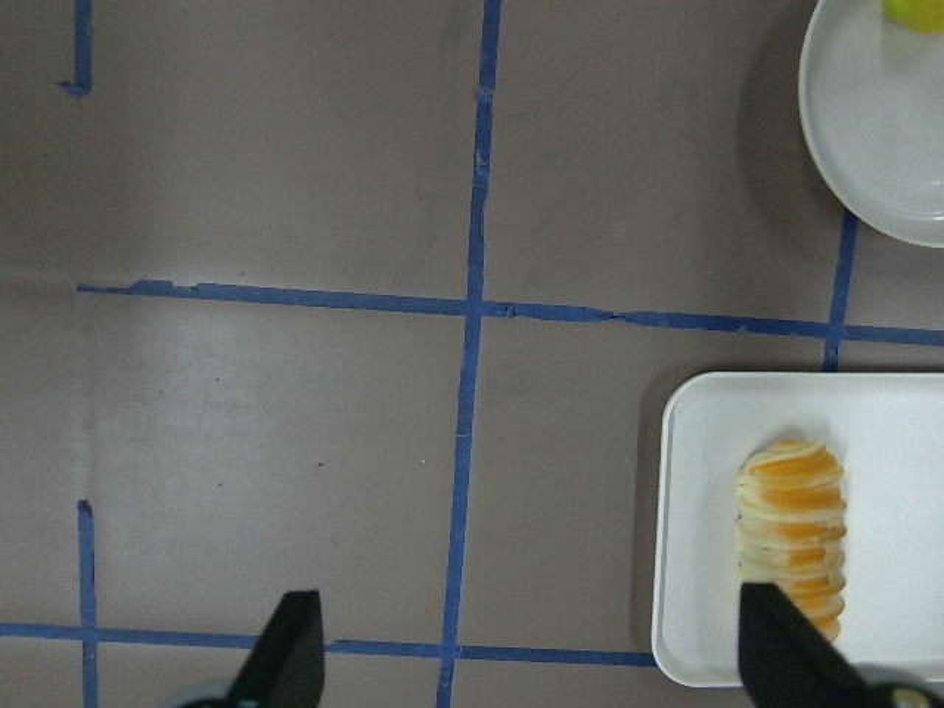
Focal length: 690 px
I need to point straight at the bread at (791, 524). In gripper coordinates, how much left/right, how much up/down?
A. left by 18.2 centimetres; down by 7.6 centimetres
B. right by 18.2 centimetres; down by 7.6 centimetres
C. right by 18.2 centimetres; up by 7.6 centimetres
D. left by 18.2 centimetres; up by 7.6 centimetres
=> B.
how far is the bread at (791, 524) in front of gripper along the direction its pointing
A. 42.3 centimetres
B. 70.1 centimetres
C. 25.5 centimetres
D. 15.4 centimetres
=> C.
